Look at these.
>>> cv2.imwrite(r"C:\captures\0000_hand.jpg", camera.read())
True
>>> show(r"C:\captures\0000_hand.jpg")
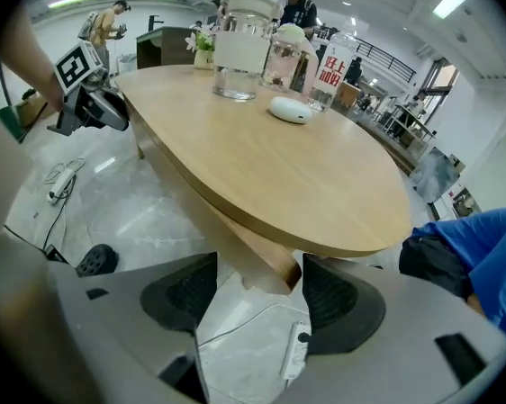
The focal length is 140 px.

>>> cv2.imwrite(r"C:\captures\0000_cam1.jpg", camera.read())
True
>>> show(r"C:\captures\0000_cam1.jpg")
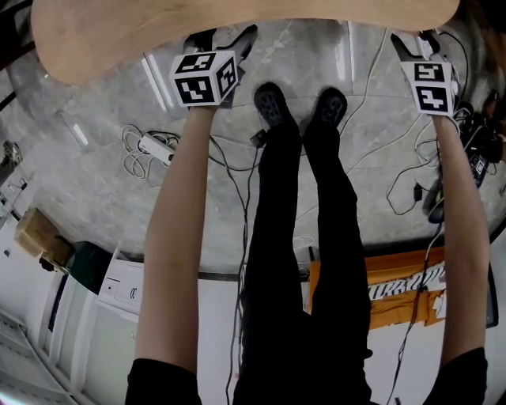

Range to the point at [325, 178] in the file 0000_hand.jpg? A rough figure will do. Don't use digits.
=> ten centimetres
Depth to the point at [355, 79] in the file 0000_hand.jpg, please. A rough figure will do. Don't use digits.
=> one hundred eighty-six centimetres
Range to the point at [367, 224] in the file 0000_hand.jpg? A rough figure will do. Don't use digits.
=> eight centimetres
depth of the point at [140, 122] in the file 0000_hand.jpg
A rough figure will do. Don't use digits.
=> eleven centimetres
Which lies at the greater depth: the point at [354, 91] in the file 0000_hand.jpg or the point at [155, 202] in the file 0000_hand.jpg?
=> the point at [354, 91] in the file 0000_hand.jpg
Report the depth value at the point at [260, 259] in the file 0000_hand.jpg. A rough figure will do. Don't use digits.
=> eight centimetres
